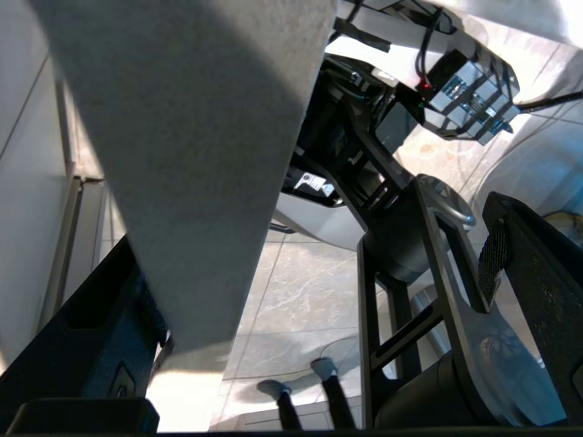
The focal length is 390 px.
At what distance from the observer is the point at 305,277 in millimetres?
1388

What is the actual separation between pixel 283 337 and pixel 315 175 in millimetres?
978

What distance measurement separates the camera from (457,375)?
0.359 m

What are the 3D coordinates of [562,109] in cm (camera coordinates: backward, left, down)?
(-113.0, -79.1, -32.0)

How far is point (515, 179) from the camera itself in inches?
51.36

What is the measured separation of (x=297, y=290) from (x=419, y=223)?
91.7cm

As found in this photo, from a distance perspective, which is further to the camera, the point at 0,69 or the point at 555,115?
the point at 555,115

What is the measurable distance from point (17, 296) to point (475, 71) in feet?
2.653

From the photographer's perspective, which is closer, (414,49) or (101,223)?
(414,49)

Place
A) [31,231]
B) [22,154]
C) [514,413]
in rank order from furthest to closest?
[31,231] > [22,154] > [514,413]

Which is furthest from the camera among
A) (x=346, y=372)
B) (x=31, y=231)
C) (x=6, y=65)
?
(x=346, y=372)

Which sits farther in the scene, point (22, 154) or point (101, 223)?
point (101, 223)

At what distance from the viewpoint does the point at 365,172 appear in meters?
0.774

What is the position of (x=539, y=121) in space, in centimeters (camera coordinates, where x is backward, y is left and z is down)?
(-114.5, -73.3, -28.8)

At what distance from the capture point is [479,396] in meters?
0.334

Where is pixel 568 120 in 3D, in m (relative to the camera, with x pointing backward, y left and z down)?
(-1.167, -0.837, -0.297)

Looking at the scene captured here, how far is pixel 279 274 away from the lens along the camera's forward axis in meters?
1.340

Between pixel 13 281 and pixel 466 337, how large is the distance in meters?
0.566

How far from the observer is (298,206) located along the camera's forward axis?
0.871 metres

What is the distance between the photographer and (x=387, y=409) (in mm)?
418

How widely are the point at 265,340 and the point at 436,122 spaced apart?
45.71 inches

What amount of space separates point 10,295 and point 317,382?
5.601ft

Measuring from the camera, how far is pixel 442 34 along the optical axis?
0.686m
